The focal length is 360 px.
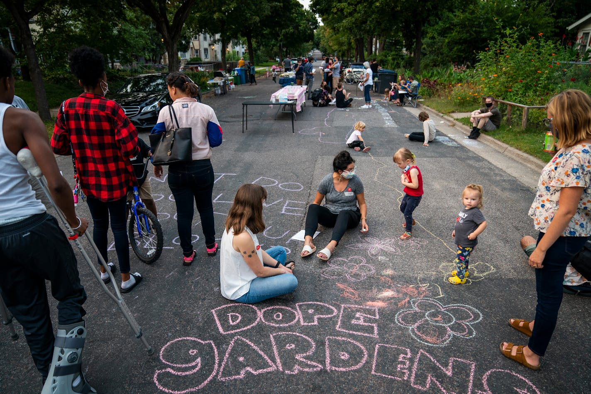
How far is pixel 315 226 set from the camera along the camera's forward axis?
4.25m

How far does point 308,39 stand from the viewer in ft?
220

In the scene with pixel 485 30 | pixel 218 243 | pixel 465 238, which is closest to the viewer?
pixel 465 238

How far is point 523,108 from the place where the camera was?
1002 centimetres

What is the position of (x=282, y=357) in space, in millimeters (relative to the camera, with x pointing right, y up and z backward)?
(-94, -1190, -2684)

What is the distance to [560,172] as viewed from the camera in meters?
2.21

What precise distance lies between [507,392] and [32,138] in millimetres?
3273

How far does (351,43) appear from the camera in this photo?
51.7 metres

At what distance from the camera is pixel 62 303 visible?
2.17 meters

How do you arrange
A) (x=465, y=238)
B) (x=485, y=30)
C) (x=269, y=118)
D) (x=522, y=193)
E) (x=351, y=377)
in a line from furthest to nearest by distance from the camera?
(x=485, y=30) → (x=269, y=118) → (x=522, y=193) → (x=465, y=238) → (x=351, y=377)

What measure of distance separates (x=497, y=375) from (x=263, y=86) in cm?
2523

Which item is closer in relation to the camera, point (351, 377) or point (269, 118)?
point (351, 377)

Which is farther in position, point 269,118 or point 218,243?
point 269,118

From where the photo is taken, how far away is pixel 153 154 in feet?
11.7

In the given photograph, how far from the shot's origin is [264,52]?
7238 cm

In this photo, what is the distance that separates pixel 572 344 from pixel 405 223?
2088 millimetres

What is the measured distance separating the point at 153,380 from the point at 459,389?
2.07 meters

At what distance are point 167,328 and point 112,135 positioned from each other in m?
1.68

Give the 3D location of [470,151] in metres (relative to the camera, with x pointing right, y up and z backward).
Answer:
(4.20, 1.09, -8.70)

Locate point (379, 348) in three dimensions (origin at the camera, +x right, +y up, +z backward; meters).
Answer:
(0.64, -1.16, -2.75)

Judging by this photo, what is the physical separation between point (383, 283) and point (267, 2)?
3445 cm

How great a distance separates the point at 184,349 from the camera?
2766 mm

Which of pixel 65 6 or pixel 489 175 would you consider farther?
pixel 65 6
